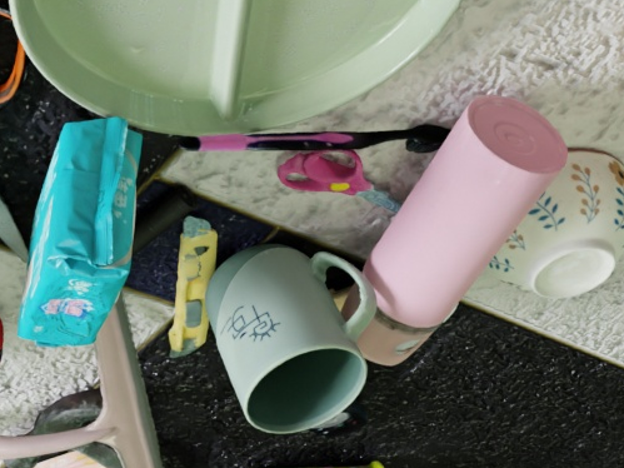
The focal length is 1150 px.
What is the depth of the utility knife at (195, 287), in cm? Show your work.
Edge pixels: (202, 218), (184, 355)
True size across the view ~ 9.6 cm
Size in pixels = sqrt((202 - 184)**2 + (355 - 218)**2) = 138 px
Depth = focal length * true size / size in pixels = 1150 * 9.6 / 138 = 80.0 cm
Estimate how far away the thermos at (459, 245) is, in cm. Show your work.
Edge pixels: (539, 112), (360, 351)
True size across the view ~ 19.0 cm
Size in pixels = sqrt((539 - 360)**2 + (351 - 112)**2) = 299 px
Depth = focal length * true size / size in pixels = 1150 * 19.0 / 299 = 73.1 cm
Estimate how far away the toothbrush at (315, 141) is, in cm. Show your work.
Edge pixels: (178, 139), (445, 138)
True size across the view ~ 15.6 cm
Size in pixels = sqrt((445 - 178)**2 + (139 - 138)**2) = 267 px
Depth = focal length * true size / size in pixels = 1150 * 15.6 / 267 = 67.2 cm
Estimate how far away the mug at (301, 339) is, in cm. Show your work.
Edge pixels: (286, 246), (286, 433)
True size across the view ~ 12.4 cm
Size in pixels = 433 - 246 = 187 px
Depth = focal length * true size / size in pixels = 1150 * 12.4 / 187 = 76.3 cm
